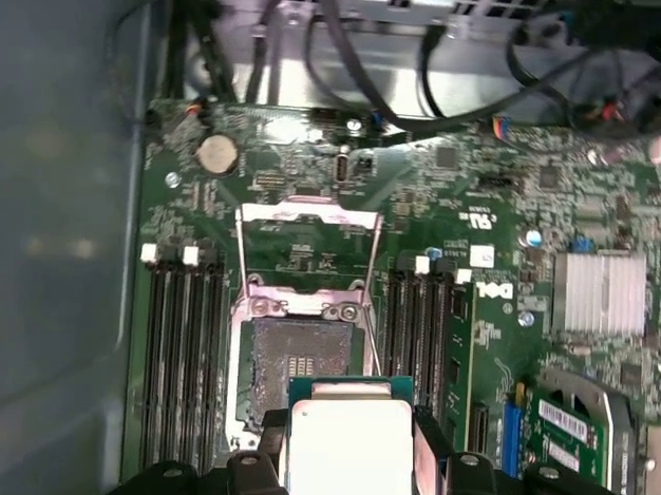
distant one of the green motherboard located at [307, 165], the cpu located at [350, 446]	green motherboard
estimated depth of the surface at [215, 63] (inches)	9
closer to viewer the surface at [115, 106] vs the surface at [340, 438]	surface at [340, 438]
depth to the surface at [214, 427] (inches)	9
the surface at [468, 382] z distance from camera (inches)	8
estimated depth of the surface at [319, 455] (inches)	6
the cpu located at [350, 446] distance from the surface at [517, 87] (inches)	9
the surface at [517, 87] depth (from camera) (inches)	10
